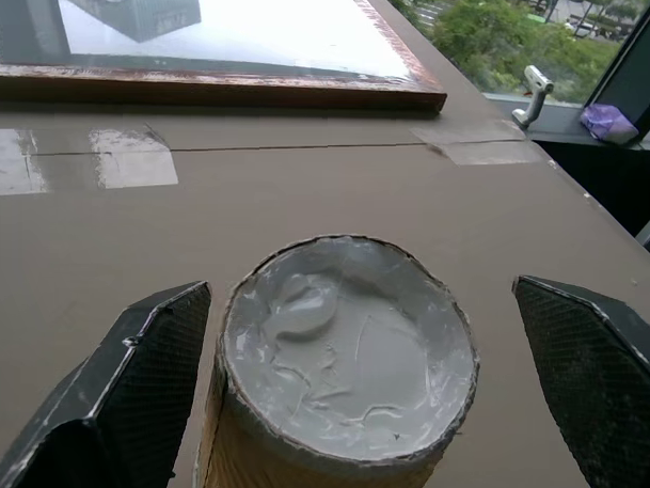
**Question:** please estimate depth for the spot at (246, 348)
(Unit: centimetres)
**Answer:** approx. 8.2 centimetres

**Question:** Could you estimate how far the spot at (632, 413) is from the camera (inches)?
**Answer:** approx. 2.5 inches

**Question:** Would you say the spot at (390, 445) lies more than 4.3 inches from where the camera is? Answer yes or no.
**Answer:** no

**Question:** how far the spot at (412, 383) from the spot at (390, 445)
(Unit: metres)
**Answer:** approx. 0.014 metres

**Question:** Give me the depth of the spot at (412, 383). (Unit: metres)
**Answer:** approx. 0.085 metres

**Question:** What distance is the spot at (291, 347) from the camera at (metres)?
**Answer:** approx. 0.084 metres

